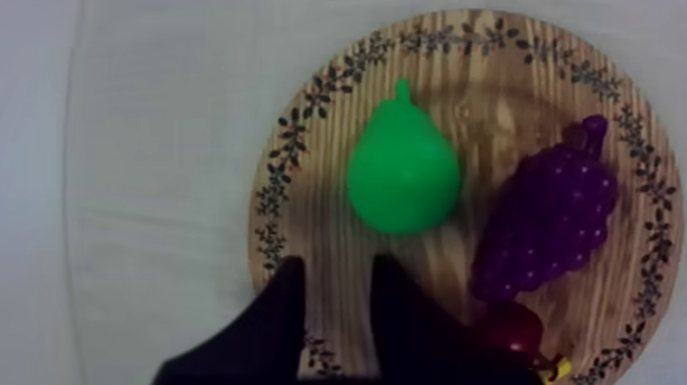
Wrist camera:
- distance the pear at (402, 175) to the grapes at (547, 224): 94mm
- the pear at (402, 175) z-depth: 245mm
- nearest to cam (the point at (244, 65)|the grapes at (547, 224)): The grapes at (547, 224)
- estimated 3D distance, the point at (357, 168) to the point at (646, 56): 233mm
